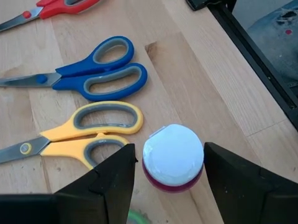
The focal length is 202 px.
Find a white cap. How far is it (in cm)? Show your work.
Pixel: (173, 155)
Edge pixels: (156, 131), (191, 180)
Size in the image = sqrt((191 - 156)^2 + (180 - 131)^2) = 60 px
Physical size: about 2.5 cm
Distance = focal length * physical size / size in the image = 202 * 2.5 / 60 = 8.4 cm
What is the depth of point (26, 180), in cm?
18.9
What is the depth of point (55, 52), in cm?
23.9
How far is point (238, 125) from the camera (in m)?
0.184
